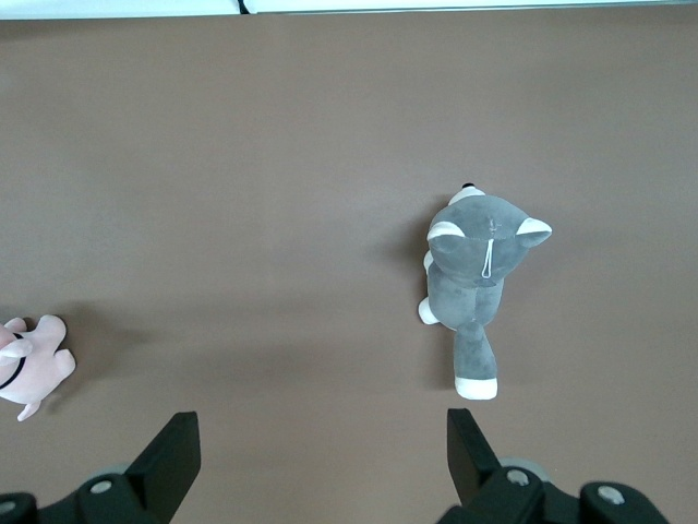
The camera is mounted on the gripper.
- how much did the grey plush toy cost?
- Can't tell the price from a photo.
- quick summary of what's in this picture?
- A grey and white plush animal and a partly visible pink plush lie on a plain brownish surface, with two black gripper fingers at the bottom edge.
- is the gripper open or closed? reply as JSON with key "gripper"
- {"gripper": "open"}
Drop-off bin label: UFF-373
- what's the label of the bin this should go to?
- The drop-off bin label is UFF-373.
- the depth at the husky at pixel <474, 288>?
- 526 mm, roughly.
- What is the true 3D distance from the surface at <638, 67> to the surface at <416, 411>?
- Best guess: 611 mm.
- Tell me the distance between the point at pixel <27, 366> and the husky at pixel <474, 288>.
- My estimate is 589 mm.
